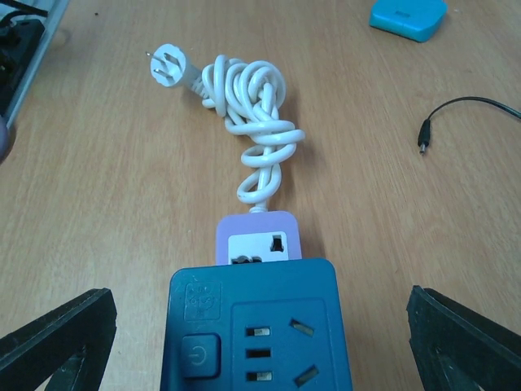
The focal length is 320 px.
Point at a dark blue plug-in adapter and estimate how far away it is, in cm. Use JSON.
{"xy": [252, 326], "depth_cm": 10.3}
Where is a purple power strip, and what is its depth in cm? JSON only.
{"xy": [279, 220], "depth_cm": 19.1}
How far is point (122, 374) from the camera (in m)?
0.181
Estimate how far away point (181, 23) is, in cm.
36.7
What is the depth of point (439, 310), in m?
0.077
